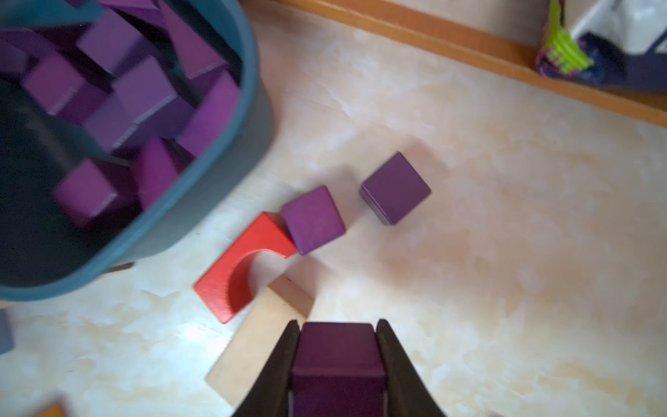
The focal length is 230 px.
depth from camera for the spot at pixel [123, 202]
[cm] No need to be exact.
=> 14 cm
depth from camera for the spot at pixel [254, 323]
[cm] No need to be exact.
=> 13 cm
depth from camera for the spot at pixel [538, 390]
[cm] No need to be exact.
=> 15 cm
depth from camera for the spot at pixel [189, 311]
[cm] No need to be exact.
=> 16 cm
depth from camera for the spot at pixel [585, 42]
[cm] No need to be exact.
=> 12 cm
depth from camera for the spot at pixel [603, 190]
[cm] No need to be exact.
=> 16 cm
